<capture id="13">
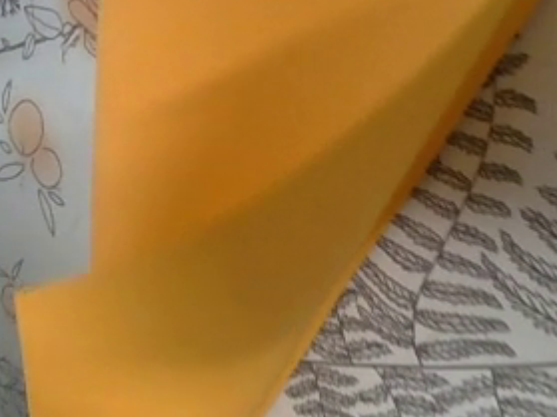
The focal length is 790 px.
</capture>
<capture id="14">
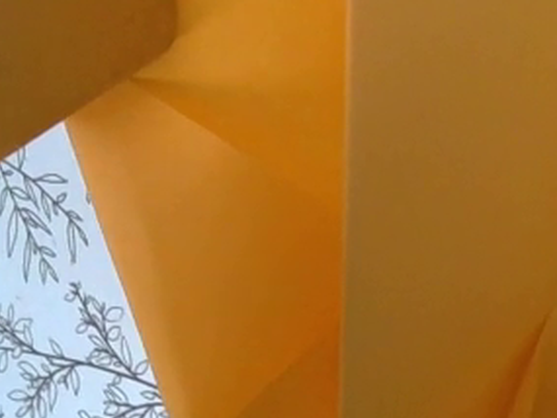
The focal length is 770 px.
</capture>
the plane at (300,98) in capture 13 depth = 11.8 centimetres.
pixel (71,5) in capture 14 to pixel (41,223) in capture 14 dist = 8.5 centimetres.
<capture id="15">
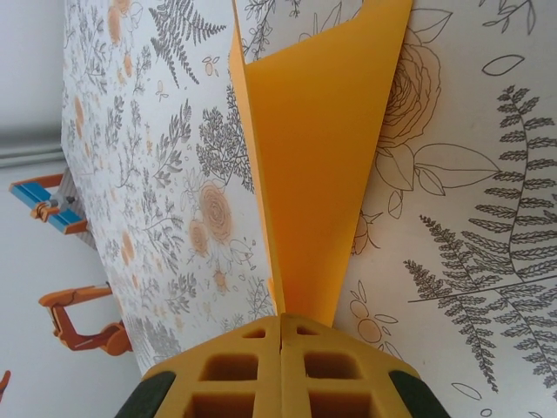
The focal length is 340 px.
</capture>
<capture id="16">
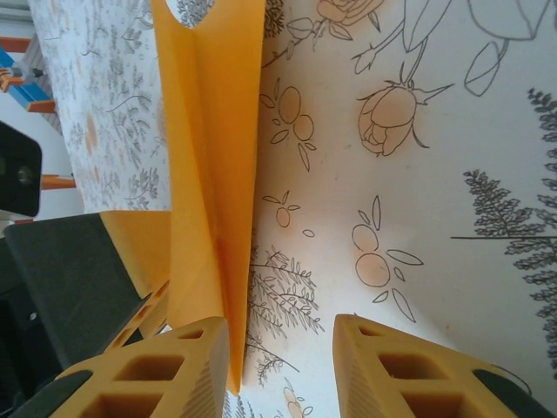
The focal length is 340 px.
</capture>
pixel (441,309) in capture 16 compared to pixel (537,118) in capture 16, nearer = Pixel (537,118) in capture 16.
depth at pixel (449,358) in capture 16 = 6.8 centimetres.
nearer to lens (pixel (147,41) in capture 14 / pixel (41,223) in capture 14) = Pixel (147,41) in capture 14.
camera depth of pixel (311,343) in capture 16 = 13.8 centimetres.
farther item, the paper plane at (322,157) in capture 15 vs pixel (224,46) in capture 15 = Pixel (224,46) in capture 15.
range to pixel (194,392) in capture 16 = 6.1 centimetres.
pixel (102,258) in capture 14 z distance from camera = 14.5 centimetres.
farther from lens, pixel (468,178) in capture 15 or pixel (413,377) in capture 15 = Pixel (468,178) in capture 15.
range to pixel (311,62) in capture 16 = 10.6 centimetres.
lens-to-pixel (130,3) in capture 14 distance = 8.3 centimetres.
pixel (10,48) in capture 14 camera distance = 7.1 centimetres.
